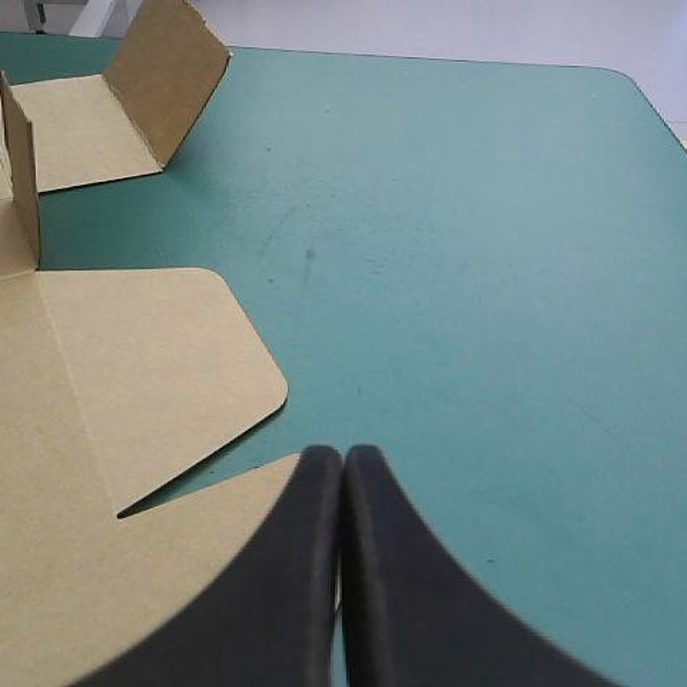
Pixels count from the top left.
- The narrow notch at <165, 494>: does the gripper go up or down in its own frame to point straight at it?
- In the gripper's frame, the vertical direction toward the narrow notch at <165, 494> is down.
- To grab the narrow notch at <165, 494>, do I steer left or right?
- Relative to the gripper, the narrow notch at <165, 494> is on the left.
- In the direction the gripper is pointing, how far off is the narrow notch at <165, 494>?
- Measured along the approach axis, the fingertips are short of the narrow notch at <165, 494> by 160 mm.
